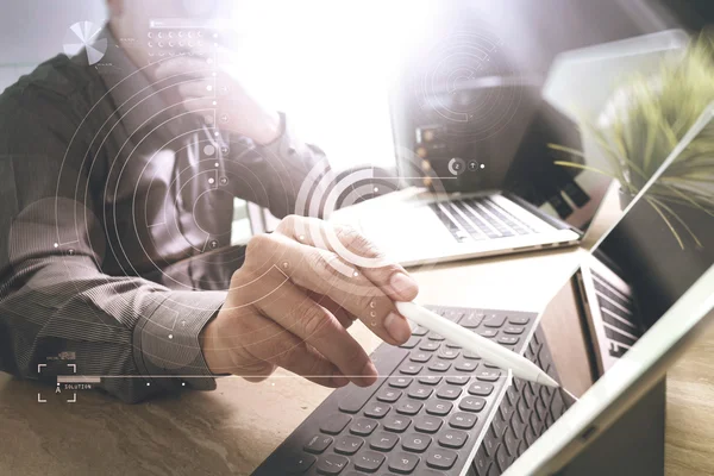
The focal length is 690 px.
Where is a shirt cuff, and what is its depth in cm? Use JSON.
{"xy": [176, 340], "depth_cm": 55.8}
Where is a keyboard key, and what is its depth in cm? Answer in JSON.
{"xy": [371, 389], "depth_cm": 53.7}
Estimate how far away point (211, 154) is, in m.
0.548
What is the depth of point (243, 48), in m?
0.526
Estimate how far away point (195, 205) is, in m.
0.548
